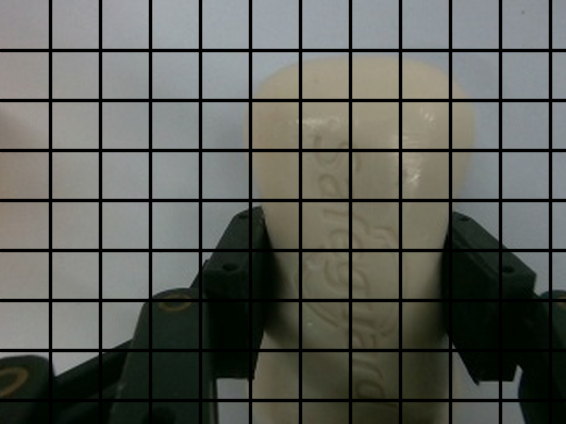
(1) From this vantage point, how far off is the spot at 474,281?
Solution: 2.6 in.
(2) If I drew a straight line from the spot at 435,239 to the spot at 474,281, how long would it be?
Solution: 0.4 in.
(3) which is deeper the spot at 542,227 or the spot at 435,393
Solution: The spot at 542,227.
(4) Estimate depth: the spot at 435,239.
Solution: 2.8 in.
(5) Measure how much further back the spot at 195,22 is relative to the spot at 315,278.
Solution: 1.3 in.
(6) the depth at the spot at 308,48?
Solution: 3.9 in.
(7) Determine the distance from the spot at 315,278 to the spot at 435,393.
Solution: 1.3 in.
